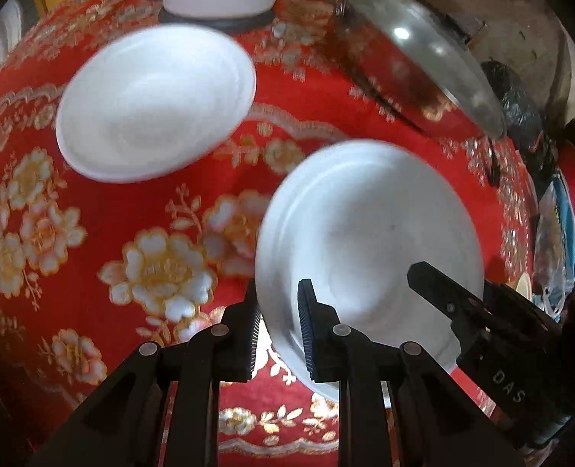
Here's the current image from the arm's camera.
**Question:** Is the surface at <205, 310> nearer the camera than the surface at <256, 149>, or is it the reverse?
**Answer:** surface at <205, 310>

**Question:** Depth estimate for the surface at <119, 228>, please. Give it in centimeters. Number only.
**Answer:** 12.2

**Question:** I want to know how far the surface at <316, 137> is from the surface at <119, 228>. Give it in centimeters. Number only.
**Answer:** 15.7

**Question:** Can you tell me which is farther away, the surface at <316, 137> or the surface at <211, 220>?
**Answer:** surface at <316, 137>

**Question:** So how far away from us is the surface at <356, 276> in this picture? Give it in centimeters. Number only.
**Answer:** 15.2

